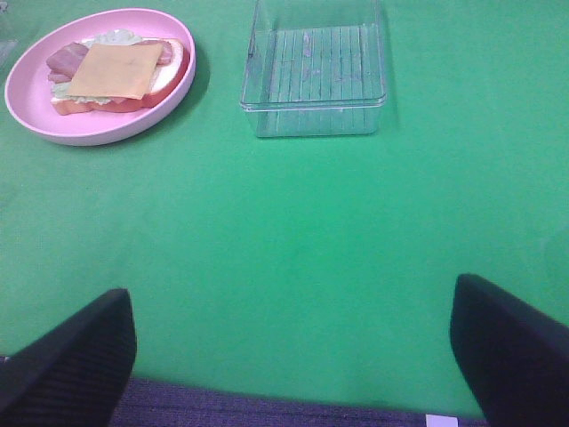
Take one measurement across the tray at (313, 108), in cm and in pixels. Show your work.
True span ≈ 14.8 cm
Edge pixels: (244, 68), (388, 68)
Apparent span = 388 − 244 = 144 px
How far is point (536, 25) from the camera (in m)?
0.490
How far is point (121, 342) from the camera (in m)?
0.110
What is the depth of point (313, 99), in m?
0.463
